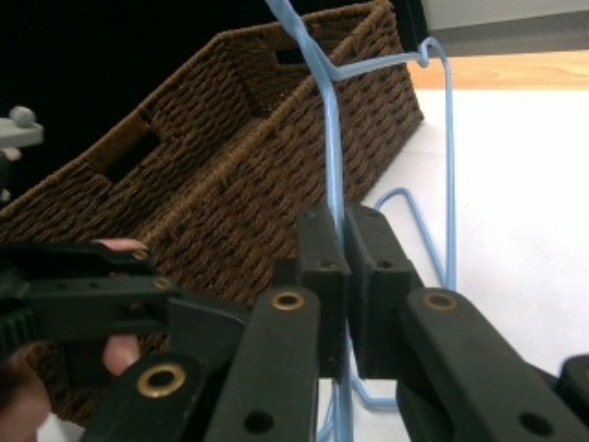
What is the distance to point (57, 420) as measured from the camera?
0.33m

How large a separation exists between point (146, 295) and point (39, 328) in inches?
1.44

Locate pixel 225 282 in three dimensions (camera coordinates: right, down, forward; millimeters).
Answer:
(-49, 44, 283)

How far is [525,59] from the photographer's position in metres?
0.43

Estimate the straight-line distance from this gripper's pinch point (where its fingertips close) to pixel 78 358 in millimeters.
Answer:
112

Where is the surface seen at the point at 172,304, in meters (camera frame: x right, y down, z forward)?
(-0.047, 0.032, 0.152)

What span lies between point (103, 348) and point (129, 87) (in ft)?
2.18

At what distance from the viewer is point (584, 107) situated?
0.32 meters

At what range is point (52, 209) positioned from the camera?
42.6 centimetres

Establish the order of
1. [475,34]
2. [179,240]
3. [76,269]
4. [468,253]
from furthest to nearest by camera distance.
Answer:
[475,34]
[468,253]
[179,240]
[76,269]

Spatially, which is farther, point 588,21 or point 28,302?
point 588,21

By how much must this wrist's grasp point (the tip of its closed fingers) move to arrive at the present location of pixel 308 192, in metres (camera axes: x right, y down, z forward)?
(0.001, -0.031, 0.201)

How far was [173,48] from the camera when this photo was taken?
2.483ft

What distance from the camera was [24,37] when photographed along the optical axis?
1.954 feet

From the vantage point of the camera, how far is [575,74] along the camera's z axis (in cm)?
37.7

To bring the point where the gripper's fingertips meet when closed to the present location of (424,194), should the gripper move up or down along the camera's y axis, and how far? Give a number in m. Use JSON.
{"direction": "up", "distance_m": 0.031}

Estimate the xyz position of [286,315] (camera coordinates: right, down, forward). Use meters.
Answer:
(-0.001, 0.016, 0.068)

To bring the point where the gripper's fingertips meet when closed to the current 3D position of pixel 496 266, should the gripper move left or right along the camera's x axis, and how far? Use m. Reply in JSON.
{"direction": "right", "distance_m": 0.123}

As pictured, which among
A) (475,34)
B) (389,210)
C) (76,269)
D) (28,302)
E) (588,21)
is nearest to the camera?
(28,302)

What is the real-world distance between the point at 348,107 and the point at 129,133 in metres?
0.27

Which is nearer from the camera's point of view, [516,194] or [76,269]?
[76,269]

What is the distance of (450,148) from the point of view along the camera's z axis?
35.5 cm

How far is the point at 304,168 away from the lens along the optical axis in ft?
0.99

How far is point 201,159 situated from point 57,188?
0.17 meters

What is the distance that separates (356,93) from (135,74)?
0.54 metres

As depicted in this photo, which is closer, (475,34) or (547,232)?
(547,232)

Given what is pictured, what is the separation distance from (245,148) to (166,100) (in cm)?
26.1
